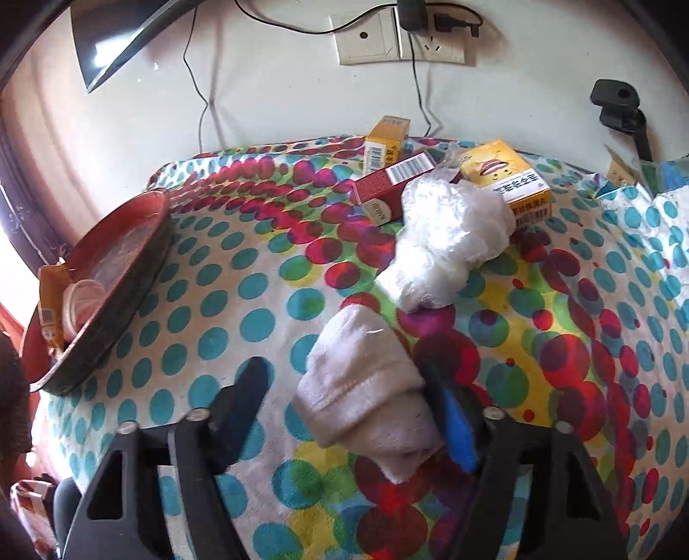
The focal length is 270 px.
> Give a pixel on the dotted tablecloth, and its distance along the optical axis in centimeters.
[241, 327], 15.8 centimeters
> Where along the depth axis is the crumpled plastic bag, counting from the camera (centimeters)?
That's 10.5 centimeters.
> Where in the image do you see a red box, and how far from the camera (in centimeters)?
[394, 183], 17.0 centimeters
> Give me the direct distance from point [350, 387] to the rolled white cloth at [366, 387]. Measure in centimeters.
It comes to 0.6 centimeters.
